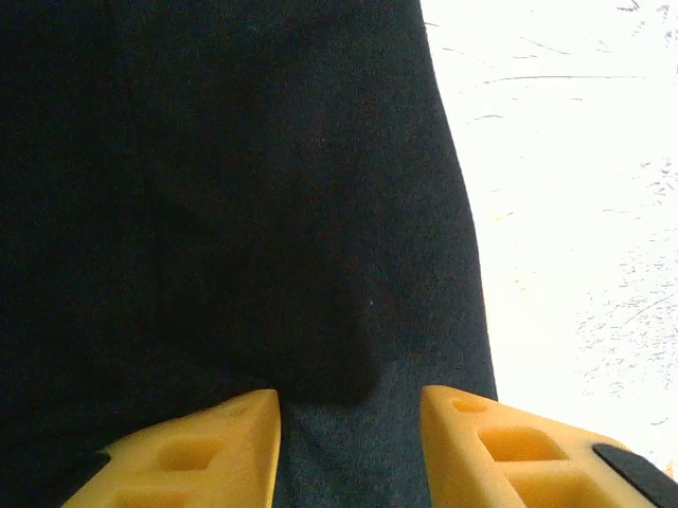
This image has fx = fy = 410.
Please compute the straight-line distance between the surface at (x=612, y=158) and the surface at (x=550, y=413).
120 mm
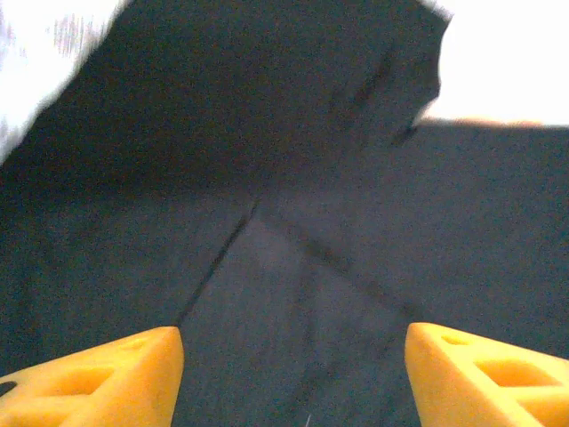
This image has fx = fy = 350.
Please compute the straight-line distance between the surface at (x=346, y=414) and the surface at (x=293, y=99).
199 mm
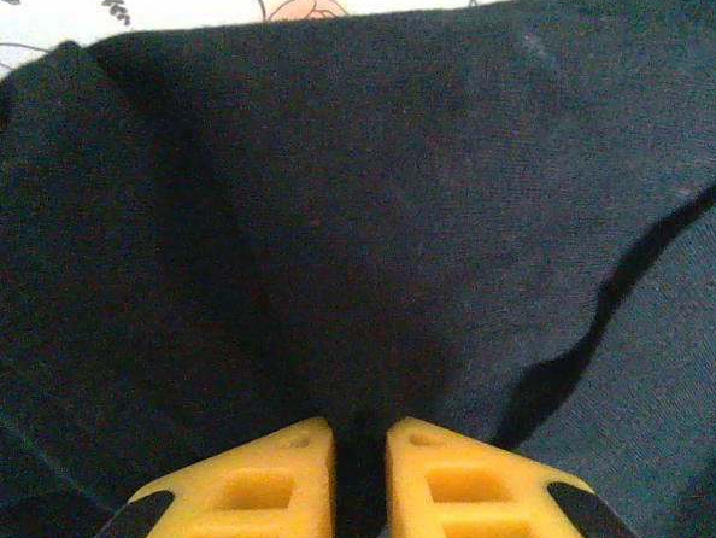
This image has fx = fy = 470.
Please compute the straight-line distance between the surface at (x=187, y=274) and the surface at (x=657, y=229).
102 mm
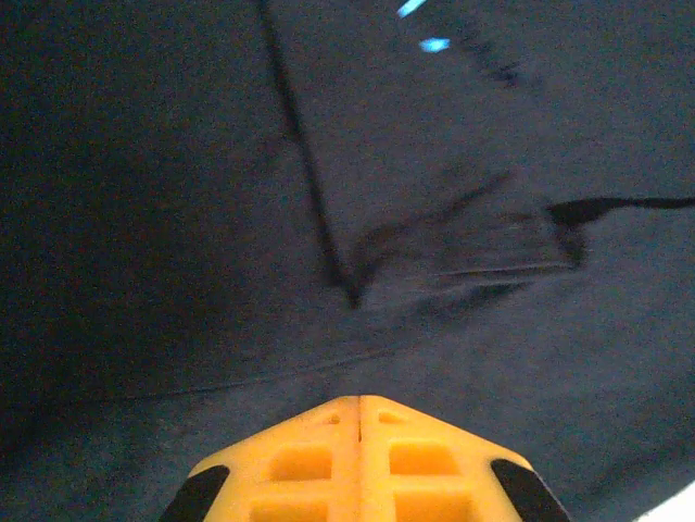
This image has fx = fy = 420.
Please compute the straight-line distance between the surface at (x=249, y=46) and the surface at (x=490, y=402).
159 mm
